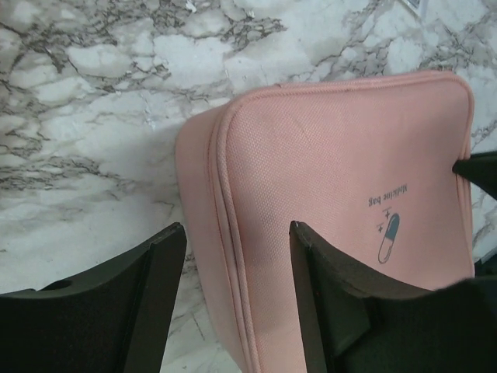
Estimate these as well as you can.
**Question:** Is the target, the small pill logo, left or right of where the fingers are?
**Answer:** right

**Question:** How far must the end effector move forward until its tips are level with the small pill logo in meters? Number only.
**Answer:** 0.041

